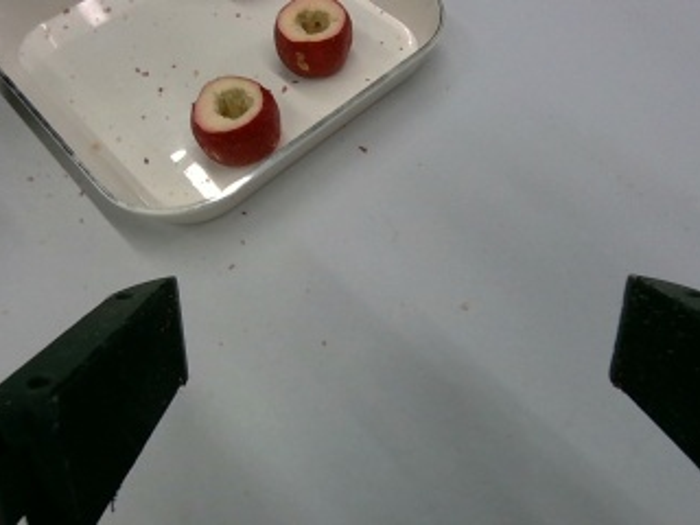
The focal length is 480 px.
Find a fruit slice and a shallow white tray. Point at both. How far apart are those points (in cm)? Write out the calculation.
Fruit slice: pixel (237, 112), depth ≈ 16.9 cm
Shallow white tray: pixel (108, 62), depth ≈ 19.7 cm
Gap in the image plane ≈ 6.8 cm
Depth gap = 19.7 − 16.9 = 2.8 cm
Straight-line distance = √(gap in the image plane² + depth gap²) = √(6.8² + 2.8²) = 7.4 cm
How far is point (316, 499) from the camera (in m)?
0.128
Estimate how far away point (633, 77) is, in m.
0.196
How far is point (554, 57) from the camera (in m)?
0.201
